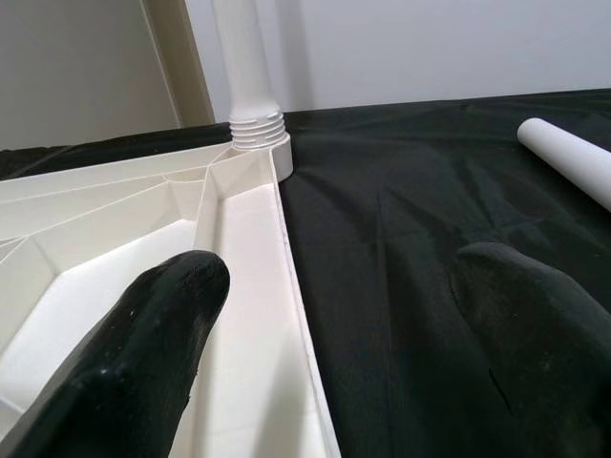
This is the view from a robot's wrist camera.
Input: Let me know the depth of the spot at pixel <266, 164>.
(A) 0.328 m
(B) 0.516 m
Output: A
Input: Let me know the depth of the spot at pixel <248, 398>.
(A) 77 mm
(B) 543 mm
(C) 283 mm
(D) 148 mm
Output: D
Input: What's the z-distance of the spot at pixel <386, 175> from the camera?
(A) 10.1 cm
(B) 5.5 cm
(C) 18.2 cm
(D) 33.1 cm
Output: D
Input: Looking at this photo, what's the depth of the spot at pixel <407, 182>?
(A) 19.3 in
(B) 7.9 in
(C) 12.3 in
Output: C
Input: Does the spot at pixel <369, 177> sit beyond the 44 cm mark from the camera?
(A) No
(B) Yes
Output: A
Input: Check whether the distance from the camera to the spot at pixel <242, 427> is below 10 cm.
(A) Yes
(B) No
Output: B
